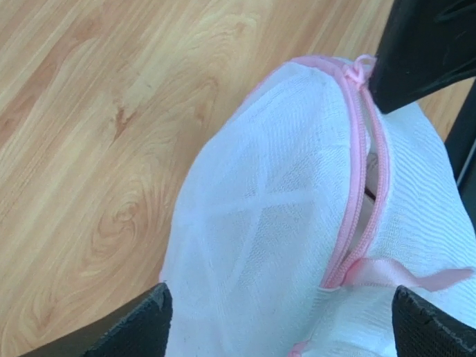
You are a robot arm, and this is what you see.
Is the laundry bag located at 321,219 positioned less than 1 centimetre from the arm's fingertips? Answer: no
